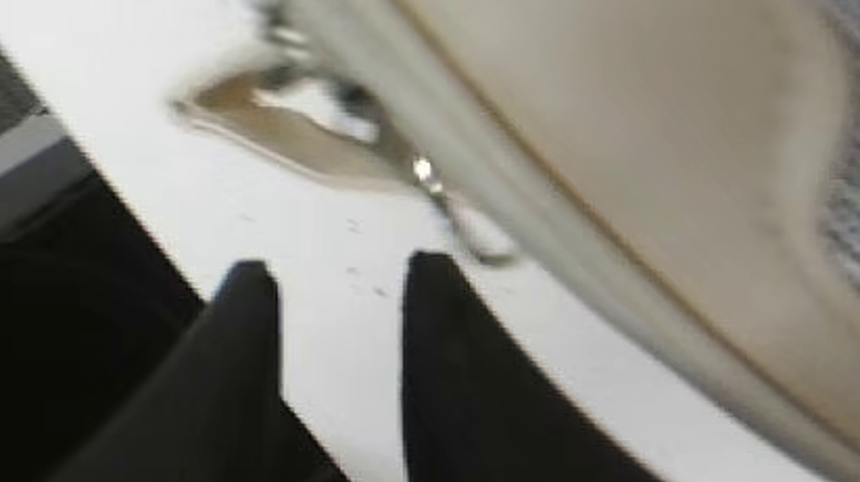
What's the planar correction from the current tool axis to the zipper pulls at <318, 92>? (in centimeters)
Move 0.3 centimeters to the left and 2.0 centimeters down.
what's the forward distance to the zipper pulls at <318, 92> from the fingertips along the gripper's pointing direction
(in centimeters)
I'd say 12.7 centimeters.
